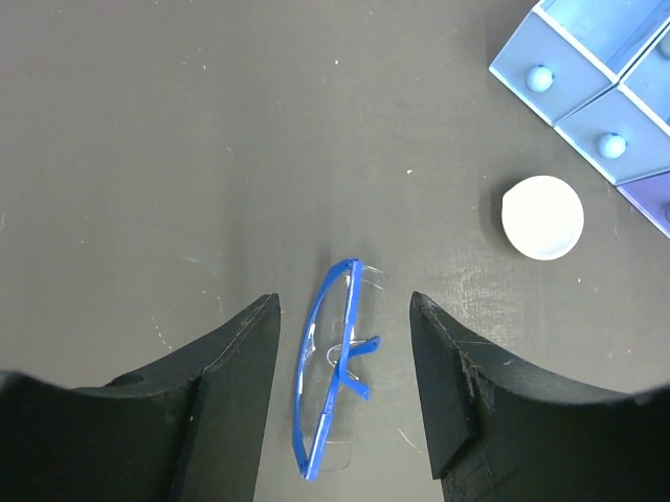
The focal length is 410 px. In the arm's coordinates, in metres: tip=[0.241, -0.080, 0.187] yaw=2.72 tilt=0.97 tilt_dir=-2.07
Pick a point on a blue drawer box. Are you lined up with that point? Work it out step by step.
Blue drawer box: pixel (573, 47)
Going straight down, the gripper lands at: (323, 297)
Error right in the image ≈ 0.162 m
Error up in the image ≈ 0.164 m
Image right, in the arm's axes = (cos(yaw), sin(yaw)) = (cos(2.72), sin(2.72)) = (-0.912, 0.409)
Image up, in the arm's axes = (-sin(yaw), cos(yaw)) = (-0.409, -0.912)
Move = error right * image right + error up * image up = 0.162 * (-0.912, 0.409) + 0.164 * (-0.409, -0.912) = (-0.215, -0.083) m
Target = tip + move = (0.241, -0.080) + (-0.215, -0.083) = (0.026, -0.163) m
Distance to move = sqrt((-0.215)^2 + (-0.083)^2) = 0.230 m
Lined up (within 0.02 m)? 0.230 >= 0.02, so no
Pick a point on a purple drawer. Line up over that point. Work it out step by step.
Purple drawer: pixel (647, 194)
Going straight down, the gripper lands at: (323, 297)
Error right in the image ≈ 0.260 m
Error up in the image ≈ 0.080 m
Image right, in the arm's axes = (cos(yaw), sin(yaw)) = (cos(2.72), sin(2.72)) = (-0.912, 0.409)
Image up, in the arm's axes = (-sin(yaw), cos(yaw)) = (-0.409, -0.912)
Move = error right * image right + error up * image up = 0.260 * (-0.912, 0.409) + 0.080 * (-0.409, -0.912) = (-0.270, 0.033) m
Target = tip + move = (0.241, -0.080) + (-0.270, 0.033) = (-0.029, -0.047) m
Distance to move = sqrt((-0.270)^2 + 0.033^2) = 0.272 m
Lined up to begin with (within 0.02 m)? 0.272 >= 0.02, so no
